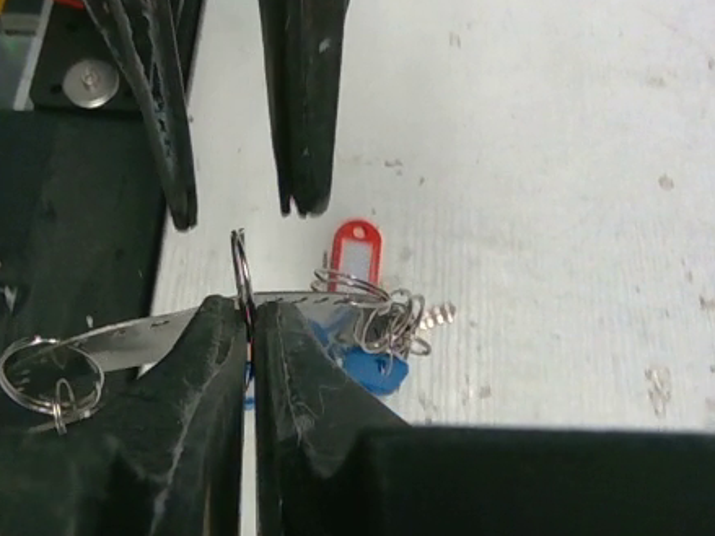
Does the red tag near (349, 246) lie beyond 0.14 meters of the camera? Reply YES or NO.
YES
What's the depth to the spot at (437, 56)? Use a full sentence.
In camera coordinates, the spot at (437, 56) has a depth of 0.379 meters.
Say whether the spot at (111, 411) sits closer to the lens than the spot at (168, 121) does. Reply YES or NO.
YES
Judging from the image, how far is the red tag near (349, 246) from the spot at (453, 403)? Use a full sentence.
Measured in 3D, the distance from the red tag near (349, 246) to the spot at (453, 403) is 0.084 meters.
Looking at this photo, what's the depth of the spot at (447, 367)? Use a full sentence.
Along the camera's viewing axis, the spot at (447, 367) is 0.323 meters out.
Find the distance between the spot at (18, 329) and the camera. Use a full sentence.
The camera sees the spot at (18, 329) at a depth of 0.314 meters.
